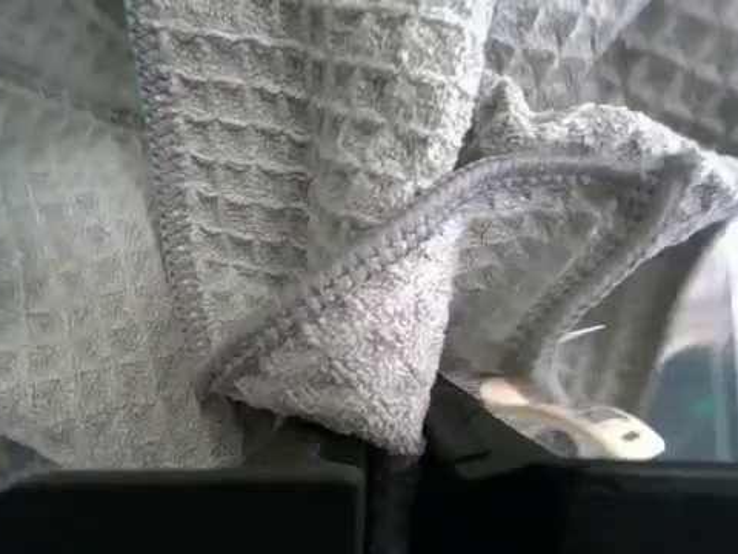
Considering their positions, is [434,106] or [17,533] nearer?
[17,533]

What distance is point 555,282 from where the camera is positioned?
0.113m

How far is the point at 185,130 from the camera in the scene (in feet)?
0.331

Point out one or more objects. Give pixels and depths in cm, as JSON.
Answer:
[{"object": "grey waffle towel", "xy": [289, 200], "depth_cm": 10.4}]

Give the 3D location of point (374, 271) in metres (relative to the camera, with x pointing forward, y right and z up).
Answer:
(0.084, 0.001, 0.001)

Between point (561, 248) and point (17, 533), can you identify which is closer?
point (17, 533)

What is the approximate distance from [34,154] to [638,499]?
0.488ft

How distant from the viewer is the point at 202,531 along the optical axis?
0.116 feet

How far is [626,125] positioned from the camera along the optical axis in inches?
4.07

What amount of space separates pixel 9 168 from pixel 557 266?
0.140m

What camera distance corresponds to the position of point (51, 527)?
34 millimetres

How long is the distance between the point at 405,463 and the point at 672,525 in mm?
40

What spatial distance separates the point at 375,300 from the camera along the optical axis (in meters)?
0.083

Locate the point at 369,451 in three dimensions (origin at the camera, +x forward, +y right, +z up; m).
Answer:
(0.071, 0.000, -0.025)

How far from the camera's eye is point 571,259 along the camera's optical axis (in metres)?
0.112

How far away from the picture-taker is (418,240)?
8.7cm

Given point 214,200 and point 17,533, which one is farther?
point 214,200
